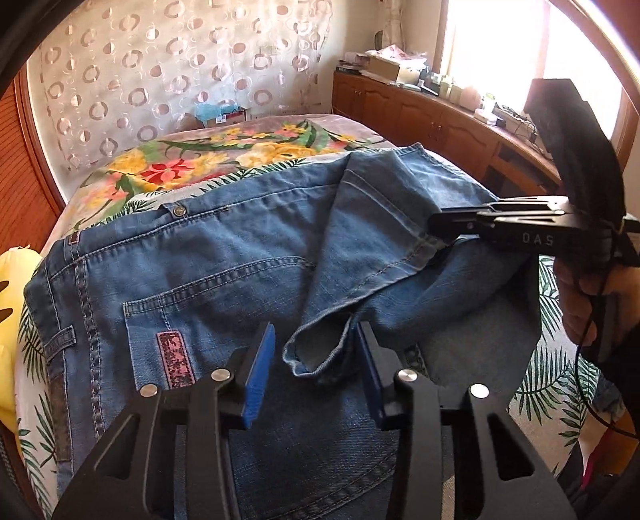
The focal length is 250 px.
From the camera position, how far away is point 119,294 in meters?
0.119

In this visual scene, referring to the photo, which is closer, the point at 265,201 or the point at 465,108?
the point at 265,201

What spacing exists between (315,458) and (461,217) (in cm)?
16.4

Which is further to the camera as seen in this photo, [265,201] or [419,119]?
[419,119]

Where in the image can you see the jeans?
[200, 264]

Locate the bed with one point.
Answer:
(166, 197)

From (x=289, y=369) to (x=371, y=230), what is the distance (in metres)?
0.102

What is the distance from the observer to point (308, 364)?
113 mm

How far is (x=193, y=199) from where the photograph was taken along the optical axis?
17.3cm

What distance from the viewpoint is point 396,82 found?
1259 millimetres

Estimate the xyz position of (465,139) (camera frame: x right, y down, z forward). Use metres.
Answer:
(0.780, -0.653, 1.048)

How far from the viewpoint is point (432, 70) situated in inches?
49.17

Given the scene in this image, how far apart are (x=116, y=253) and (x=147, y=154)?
3.353 ft

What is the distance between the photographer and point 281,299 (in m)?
0.137

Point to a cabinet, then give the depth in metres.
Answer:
(420, 120), 1.235 metres

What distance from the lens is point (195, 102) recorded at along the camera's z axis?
133.0 centimetres

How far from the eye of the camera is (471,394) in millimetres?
59

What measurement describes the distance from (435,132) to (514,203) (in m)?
1.359

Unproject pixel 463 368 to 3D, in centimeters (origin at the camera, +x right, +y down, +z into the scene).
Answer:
(8.0, 5.9, 11.2)

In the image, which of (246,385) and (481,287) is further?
(481,287)
